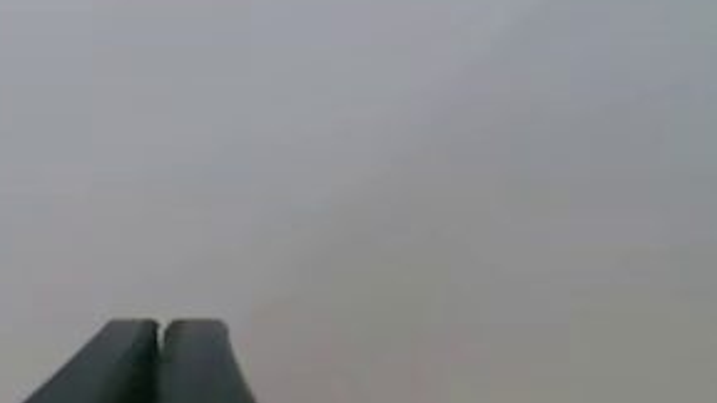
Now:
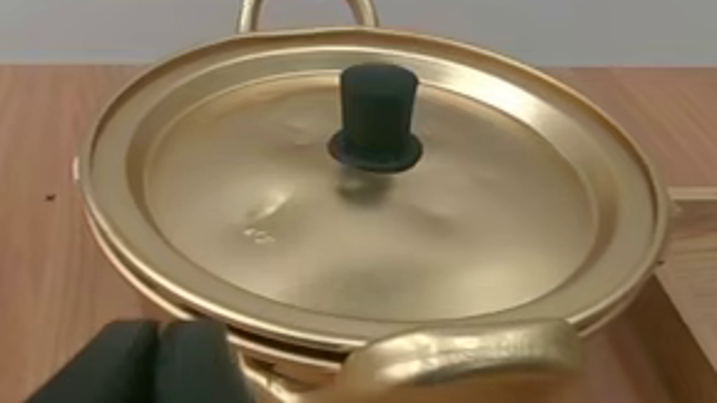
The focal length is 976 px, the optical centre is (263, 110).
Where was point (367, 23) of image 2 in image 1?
out of view
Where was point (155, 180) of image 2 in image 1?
out of view
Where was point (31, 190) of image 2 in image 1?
out of view
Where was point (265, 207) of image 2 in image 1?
out of view
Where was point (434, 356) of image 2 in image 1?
out of view
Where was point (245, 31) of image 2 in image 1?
out of view
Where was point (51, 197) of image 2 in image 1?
out of view
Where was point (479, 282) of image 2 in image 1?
out of view
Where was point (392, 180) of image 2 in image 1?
out of view
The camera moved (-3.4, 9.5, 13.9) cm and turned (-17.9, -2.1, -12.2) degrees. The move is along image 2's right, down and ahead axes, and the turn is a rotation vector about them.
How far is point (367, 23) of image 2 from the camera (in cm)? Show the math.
In image 1: out of view, so can't triangulate
Estimated depth ~ 37.1 cm
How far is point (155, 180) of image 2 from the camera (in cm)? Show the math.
In image 1: out of view, so can't triangulate
Estimated depth ~ 28.5 cm
